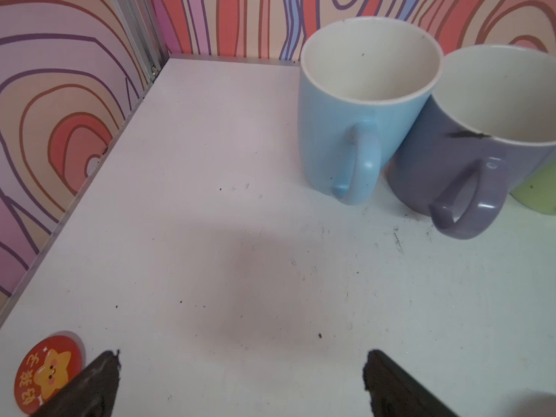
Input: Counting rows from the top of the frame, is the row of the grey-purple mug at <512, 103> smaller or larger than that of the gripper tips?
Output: Smaller.
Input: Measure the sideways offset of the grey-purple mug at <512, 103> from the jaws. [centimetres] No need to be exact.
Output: 19 cm right.
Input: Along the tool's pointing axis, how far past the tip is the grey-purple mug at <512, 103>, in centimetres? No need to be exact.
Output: Around 13 cm.
